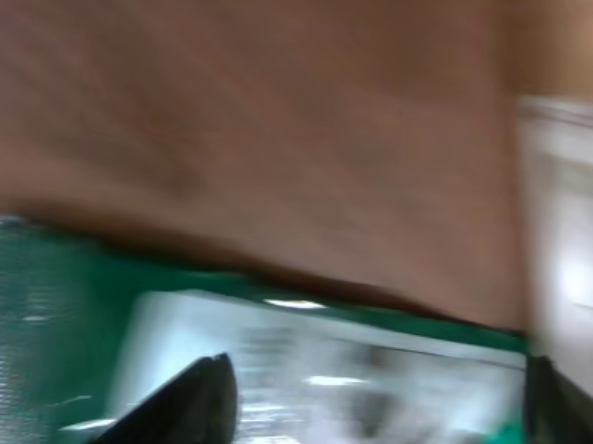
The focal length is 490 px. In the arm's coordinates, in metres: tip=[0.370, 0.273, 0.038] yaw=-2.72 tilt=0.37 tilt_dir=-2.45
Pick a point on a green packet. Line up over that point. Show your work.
Green packet: at (46, 325)
Spot straight below the gripper: (308, 284)
Offset right in the image ≈ -0.064 m
Offset up in the image ≈ -0.001 m
Image right, in the arm's axes = (cos(yaw), sin(yaw)) = (cos(-2.72), sin(-2.72)) = (-0.912, -0.409)
Image up, in the arm's axes = (-sin(yaw), cos(yaw)) = (0.409, -0.912)
Move = offset right · image right + offset up · image up = -0.064 · (-0.912, -0.409) + (-0.001) · (0.409, -0.912) = (0.058, 0.027) m
New position = tip + move = (0.370, 0.273) + (0.058, 0.027) = (0.428, 0.300) m
Distance to move = √(0.058² + 0.027²) = 0.064 m
Already lined up (within 0.02 m)? 0.064 ≥ 0.02, so no
